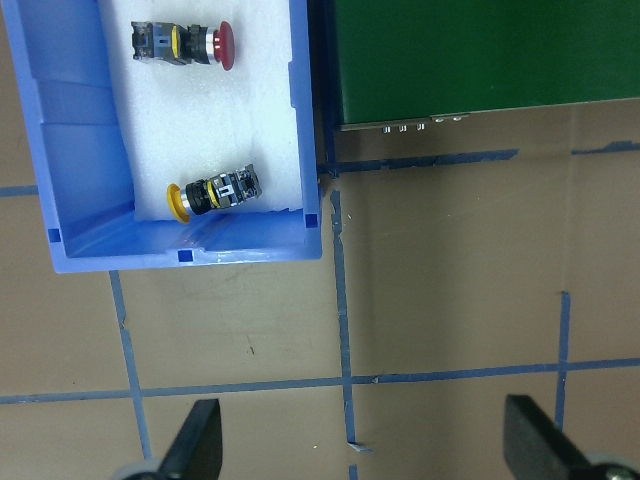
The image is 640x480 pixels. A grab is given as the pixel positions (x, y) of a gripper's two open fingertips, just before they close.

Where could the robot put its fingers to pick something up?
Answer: [[153, 79], [211, 14]]

